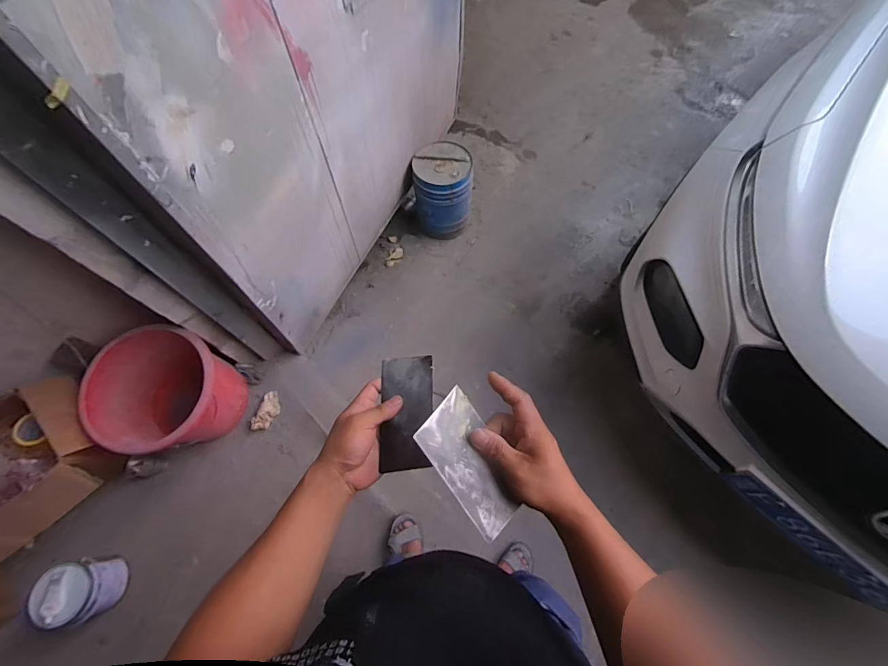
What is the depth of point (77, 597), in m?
1.054
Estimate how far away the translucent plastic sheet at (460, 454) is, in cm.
40.3
